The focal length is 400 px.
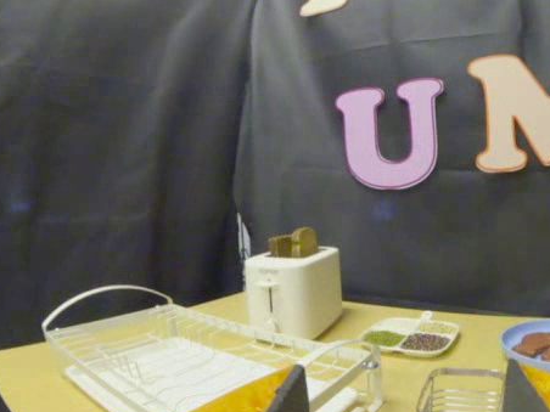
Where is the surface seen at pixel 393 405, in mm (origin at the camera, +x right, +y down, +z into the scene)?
(124, 278, 410)

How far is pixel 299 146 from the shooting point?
1.13 metres

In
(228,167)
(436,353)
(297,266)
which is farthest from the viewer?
(228,167)

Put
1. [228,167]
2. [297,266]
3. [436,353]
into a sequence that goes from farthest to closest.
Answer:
[228,167] → [297,266] → [436,353]

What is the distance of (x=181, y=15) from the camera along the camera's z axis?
101.4 centimetres

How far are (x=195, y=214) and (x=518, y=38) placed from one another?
3.255 ft

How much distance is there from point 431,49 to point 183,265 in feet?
3.05

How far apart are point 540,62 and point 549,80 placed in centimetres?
5.9

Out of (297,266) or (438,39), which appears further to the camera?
(438,39)

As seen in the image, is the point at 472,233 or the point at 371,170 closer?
the point at 472,233

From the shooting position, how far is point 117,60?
896 millimetres

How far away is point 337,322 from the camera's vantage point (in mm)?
769

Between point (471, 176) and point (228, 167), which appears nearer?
point (471, 176)

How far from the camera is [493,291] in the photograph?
78.9cm

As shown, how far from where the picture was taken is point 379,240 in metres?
0.99

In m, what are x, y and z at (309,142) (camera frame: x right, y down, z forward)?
(0.092, -0.203, 1.113)

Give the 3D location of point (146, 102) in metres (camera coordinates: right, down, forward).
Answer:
(-0.354, -0.300, 0.981)

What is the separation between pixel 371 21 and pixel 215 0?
1.624 feet

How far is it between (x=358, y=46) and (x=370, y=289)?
2.566 ft

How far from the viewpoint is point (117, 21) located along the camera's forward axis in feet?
2.86

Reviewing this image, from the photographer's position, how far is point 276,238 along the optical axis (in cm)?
74.7

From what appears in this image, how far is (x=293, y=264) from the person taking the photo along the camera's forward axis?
0.67 m

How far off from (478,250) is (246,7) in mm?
1120
